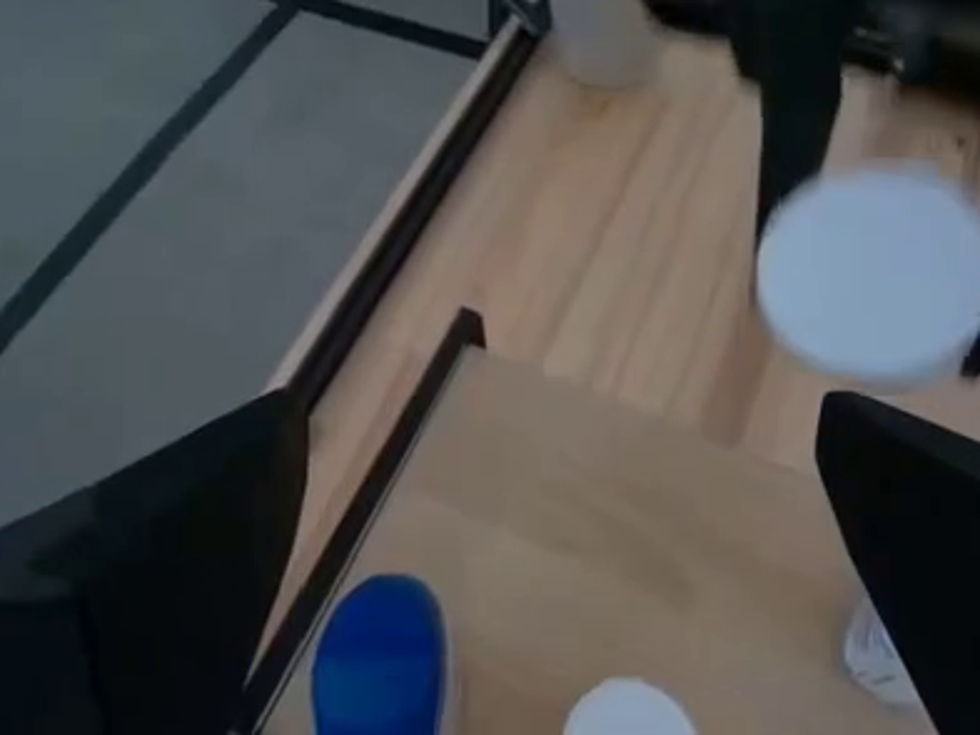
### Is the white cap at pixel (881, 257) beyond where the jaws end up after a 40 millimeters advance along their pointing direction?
yep

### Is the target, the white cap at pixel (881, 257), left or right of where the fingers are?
Hmm, right.

